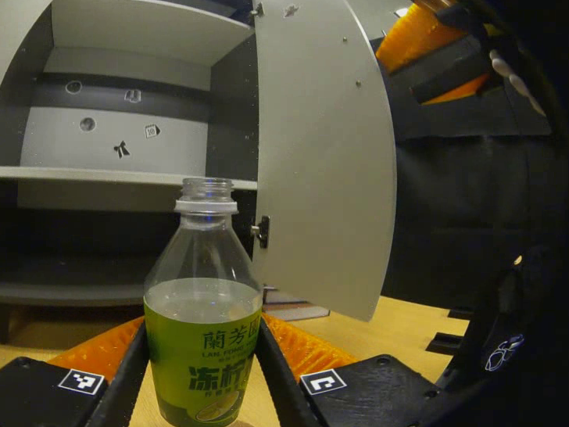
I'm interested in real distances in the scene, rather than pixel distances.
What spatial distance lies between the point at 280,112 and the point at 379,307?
1.945ft

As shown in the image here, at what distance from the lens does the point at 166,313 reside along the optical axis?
91 mm

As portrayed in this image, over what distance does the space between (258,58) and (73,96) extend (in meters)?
0.452

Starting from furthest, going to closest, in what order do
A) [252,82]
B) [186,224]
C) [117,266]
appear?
[252,82] → [117,266] → [186,224]

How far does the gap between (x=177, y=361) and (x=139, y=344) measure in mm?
23

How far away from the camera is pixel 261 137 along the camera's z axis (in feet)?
1.463

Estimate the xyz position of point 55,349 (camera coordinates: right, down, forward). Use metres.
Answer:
(-0.355, 0.281, 0.226)

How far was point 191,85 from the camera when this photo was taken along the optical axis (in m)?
0.589

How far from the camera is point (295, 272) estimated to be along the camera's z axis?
0.382 meters

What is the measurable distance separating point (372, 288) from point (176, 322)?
0.851 feet

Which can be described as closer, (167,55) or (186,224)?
(186,224)

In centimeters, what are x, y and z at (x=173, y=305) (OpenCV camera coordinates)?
(-4.5, 4.6, 9.3)

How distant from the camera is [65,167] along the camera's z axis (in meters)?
0.388

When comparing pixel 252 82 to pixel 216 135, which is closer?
pixel 252 82

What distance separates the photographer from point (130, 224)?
0.503m

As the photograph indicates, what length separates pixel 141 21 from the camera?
335mm

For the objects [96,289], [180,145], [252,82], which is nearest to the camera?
[96,289]

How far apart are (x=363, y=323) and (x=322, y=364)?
1.685ft

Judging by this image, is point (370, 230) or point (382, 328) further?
point (382, 328)

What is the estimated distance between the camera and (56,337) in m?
0.256

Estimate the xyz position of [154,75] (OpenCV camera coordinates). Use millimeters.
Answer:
(-318, -430, 509)

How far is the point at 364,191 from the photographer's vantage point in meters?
0.302

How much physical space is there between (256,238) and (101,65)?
624mm
